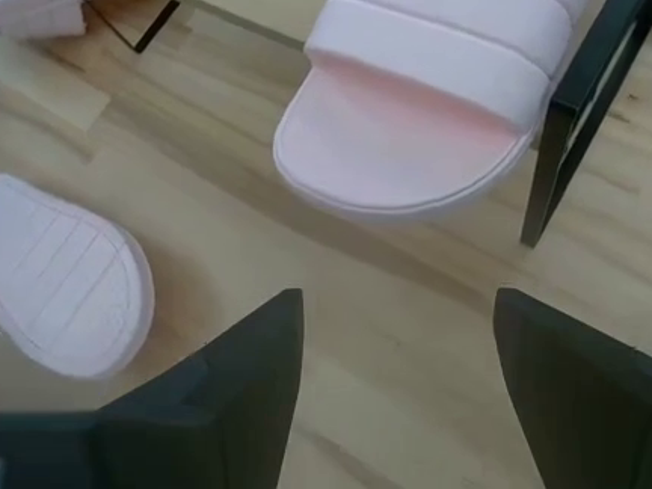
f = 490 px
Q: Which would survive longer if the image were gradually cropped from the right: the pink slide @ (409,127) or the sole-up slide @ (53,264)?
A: The sole-up slide.
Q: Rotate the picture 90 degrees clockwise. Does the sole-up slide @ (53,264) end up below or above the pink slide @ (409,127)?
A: Above.
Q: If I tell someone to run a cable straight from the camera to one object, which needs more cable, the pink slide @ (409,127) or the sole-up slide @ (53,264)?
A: The sole-up slide.
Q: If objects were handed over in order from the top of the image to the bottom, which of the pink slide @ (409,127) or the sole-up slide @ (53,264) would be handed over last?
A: The sole-up slide.
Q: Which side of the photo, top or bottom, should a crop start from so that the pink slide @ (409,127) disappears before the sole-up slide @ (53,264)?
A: Top.
